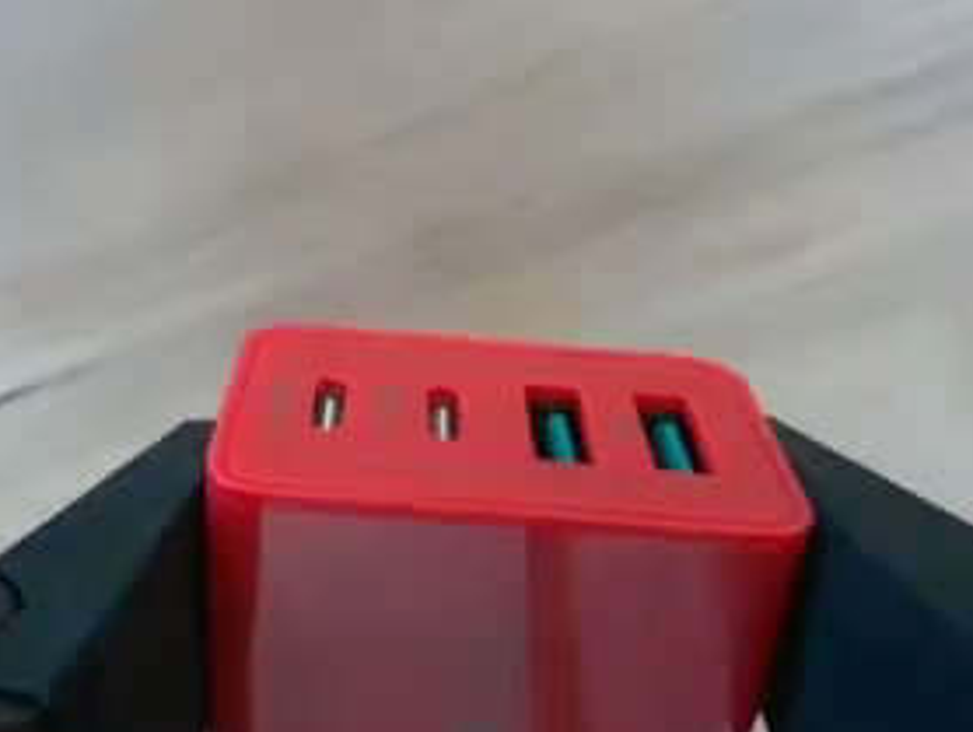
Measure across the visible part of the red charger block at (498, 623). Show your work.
Physical span ≈ 4.2 cm
Opposite edges: (210, 621), (777, 626)
Apparent span = √((777 − 210)² + (626 − 621)²) = 567 px
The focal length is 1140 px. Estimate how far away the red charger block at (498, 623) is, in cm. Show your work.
Distance = focal length × physical span / apparent span = 1140 × 4.2 / 567 = 8.4 cm
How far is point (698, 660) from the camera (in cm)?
8.5
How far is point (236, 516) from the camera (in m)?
0.081
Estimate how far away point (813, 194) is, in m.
0.142
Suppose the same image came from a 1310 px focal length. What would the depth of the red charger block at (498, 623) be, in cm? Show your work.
Distance = focal length × physical span / apparent span = 1310 × 4.2 / 567 = 9.7 cm
